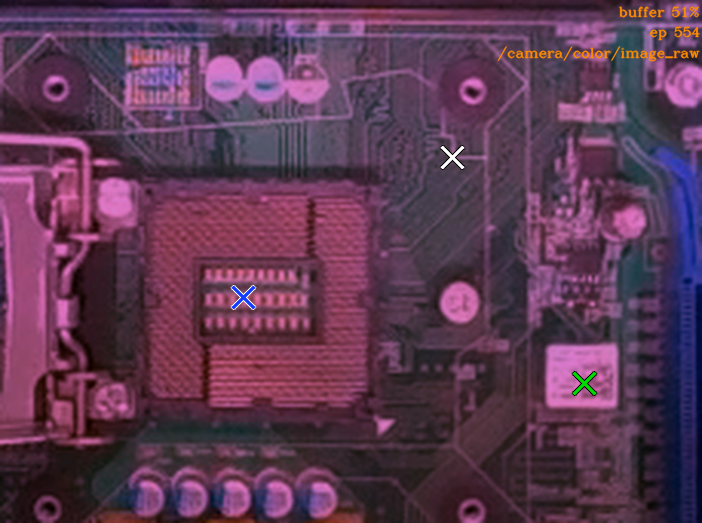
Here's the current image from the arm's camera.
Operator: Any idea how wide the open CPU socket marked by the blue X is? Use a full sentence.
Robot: To grasp the open CPU socket marked by the blue X, the gripper must open about 40mm.
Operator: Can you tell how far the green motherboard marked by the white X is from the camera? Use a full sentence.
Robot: The estimated depth of the green motherboard marked by the white X from the camera is 219mm.
